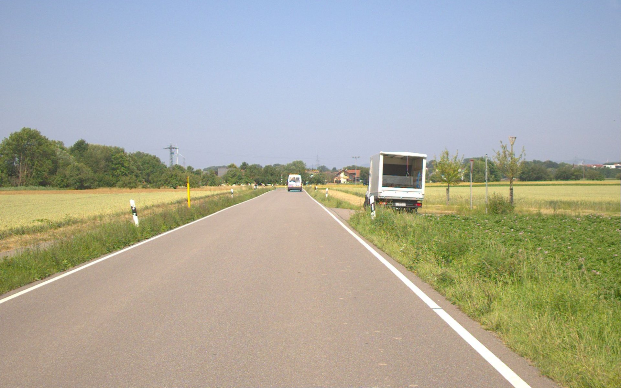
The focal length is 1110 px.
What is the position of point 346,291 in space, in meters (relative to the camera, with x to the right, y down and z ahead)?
(0.50, 1.32, 14.56)

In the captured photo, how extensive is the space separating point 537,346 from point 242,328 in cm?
300

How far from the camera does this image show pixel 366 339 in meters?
10.4

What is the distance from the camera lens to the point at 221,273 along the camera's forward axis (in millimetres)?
17389

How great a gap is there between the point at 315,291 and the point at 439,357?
5.27 meters

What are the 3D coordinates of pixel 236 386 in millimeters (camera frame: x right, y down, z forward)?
(-523, 1420, 8062)

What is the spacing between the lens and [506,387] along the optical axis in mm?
7990

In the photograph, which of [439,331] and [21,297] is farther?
[21,297]

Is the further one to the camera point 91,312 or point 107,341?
point 91,312

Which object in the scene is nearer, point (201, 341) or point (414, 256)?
point (201, 341)

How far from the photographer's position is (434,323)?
11478 millimetres

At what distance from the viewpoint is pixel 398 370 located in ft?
28.0

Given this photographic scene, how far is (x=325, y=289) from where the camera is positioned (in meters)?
14.8

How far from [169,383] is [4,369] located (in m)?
1.81

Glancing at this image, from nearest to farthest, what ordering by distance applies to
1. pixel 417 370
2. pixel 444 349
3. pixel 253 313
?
pixel 417 370, pixel 444 349, pixel 253 313

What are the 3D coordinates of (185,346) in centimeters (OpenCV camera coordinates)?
(-109, 138, 984)

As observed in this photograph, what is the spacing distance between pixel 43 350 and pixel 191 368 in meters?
2.01

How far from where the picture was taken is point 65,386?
26.8ft

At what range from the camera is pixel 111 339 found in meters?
10.5

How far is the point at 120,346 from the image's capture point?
32.6ft

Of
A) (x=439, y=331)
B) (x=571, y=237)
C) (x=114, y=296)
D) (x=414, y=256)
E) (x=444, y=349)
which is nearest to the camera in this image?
(x=444, y=349)

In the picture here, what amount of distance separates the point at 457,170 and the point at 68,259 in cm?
5264

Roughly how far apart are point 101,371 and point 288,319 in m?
3.26
